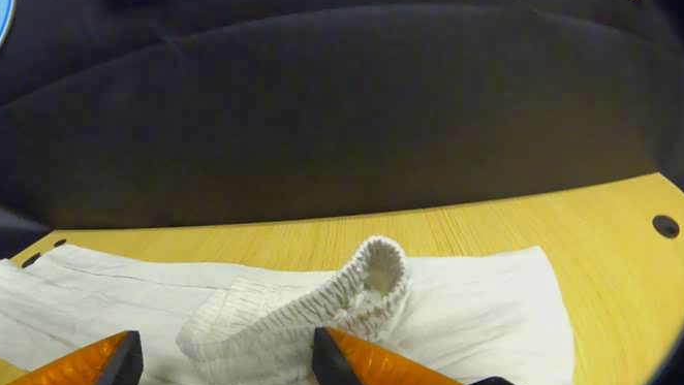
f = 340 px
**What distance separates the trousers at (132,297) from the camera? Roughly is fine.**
10 inches

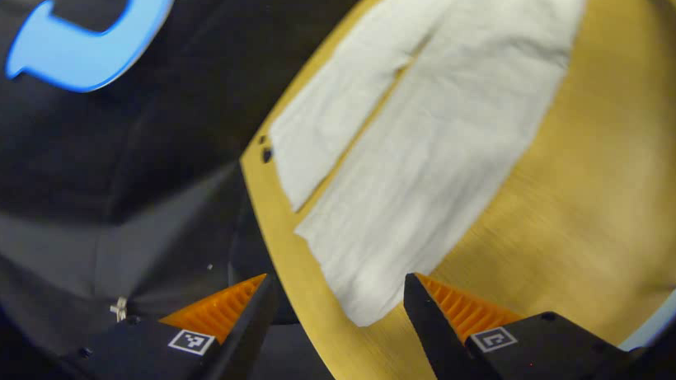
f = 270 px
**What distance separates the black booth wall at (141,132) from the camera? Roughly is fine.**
15 inches

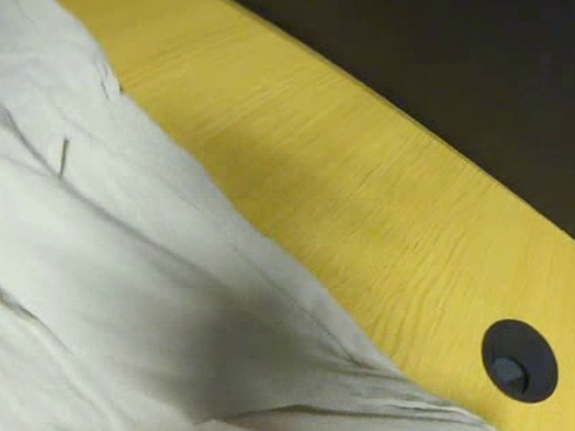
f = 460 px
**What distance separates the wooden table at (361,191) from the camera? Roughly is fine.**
11 inches

